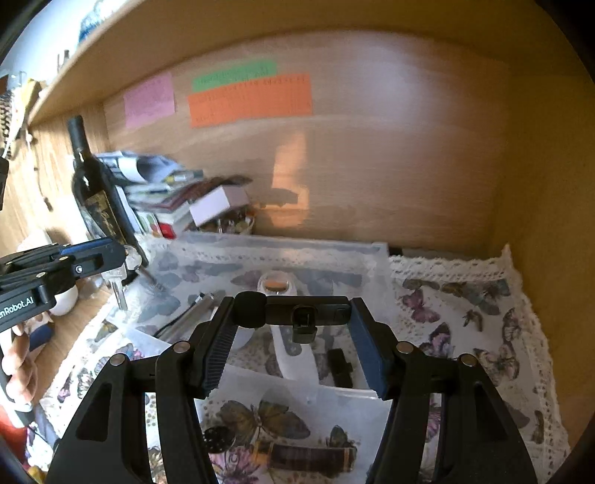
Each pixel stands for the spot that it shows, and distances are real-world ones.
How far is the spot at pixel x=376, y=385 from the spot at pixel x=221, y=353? ~6.3 centimetres
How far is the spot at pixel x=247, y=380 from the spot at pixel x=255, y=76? ~37.3 centimetres
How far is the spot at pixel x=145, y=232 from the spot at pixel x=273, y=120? ~26.6 centimetres
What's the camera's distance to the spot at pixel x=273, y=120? ~29.4 centimetres
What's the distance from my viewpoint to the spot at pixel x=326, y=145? ~29.9 centimetres
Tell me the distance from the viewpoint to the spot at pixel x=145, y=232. ~32.2 centimetres
